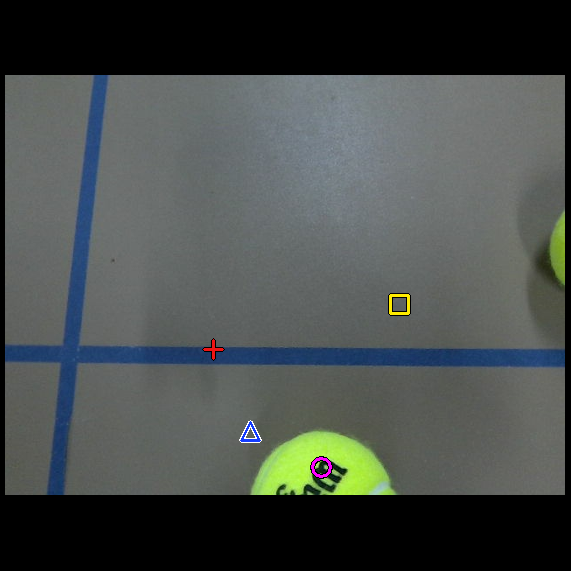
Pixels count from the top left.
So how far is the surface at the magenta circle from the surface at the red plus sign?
about 9.6 cm
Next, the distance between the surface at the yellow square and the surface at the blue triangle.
about 11.3 cm
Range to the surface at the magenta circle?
about 17.3 cm
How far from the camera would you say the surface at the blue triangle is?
about 22.9 cm
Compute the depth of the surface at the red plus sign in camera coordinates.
about 23.7 cm
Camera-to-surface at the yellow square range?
about 23.8 cm
